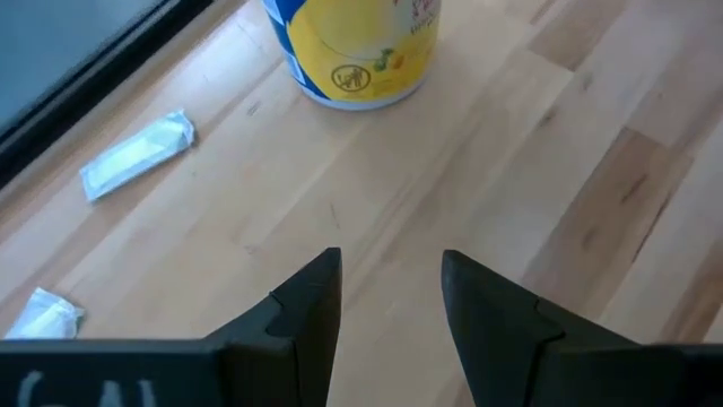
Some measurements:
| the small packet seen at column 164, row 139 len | 0.09 metres. |
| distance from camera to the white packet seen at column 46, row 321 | 0.22 metres. |
